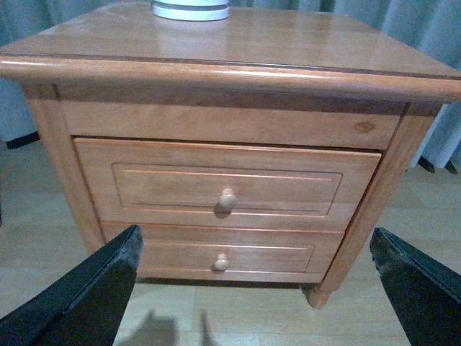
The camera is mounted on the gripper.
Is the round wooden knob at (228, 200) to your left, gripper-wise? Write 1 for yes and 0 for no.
1
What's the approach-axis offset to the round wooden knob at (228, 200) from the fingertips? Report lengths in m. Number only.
0.233
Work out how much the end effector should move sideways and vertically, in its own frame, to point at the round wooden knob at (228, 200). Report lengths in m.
0.010 to the left, 0.144 down
